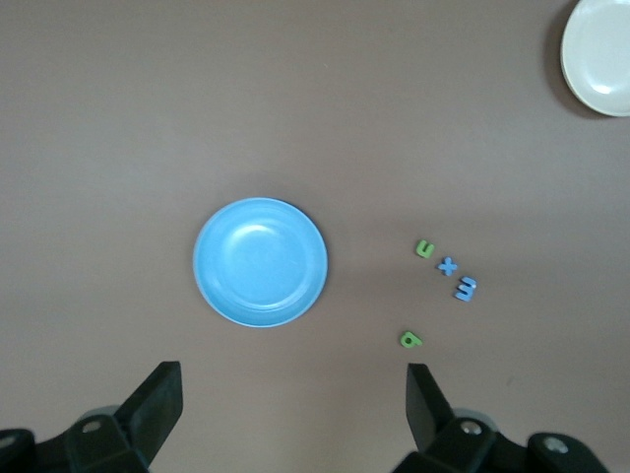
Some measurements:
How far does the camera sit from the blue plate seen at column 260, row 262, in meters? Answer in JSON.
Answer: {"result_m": 0.597}
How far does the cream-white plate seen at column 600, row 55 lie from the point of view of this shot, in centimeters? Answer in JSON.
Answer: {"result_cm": 57.7}
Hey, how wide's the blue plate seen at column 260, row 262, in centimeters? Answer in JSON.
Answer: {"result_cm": 20.3}
